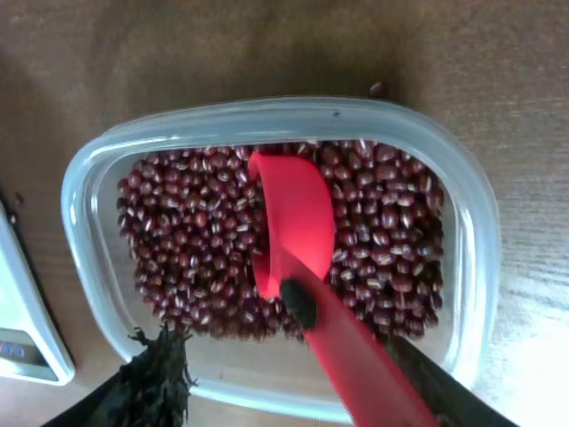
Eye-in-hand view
> The point at (x=262, y=333) closer than the point at (x=171, y=147)? Return a boolean.
false
> Need to know if the point at (x=378, y=107) is further from the camera than the point at (x=415, y=301). Return a boolean.
false
> How much distance separates the camera from the point at (x=567, y=187) (cm)?
16.0 centimetres
> So how far is the point at (x=378, y=107) from the point at (x=262, y=333) (cm)?
11.3 centimetres
> What's the distance from my viewpoint to the point at (x=436, y=76) (cm)?
16.2 centimetres
> Under 6.8 centimetres from the camera, the point at (x=529, y=32)? Return a boolean.
false
